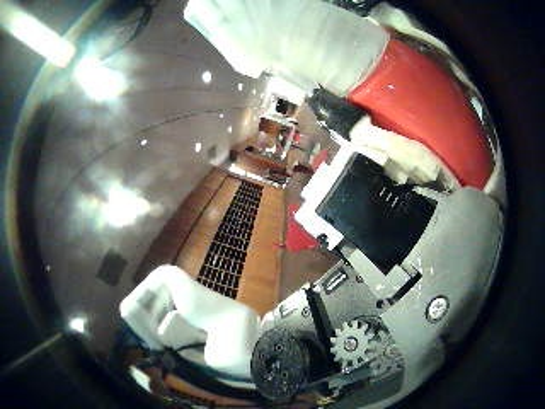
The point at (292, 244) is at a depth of 0.93 meters.
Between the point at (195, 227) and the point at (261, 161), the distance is 3.75 meters.
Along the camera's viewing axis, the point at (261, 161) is 5.35 meters out.
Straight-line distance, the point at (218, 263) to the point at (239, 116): 4.86 meters.
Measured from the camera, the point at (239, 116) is 4.30 meters away.
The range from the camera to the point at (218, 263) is 2.43 meters.
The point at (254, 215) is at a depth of 3.73 meters.
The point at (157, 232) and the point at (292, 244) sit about 3.06 meters from each other.
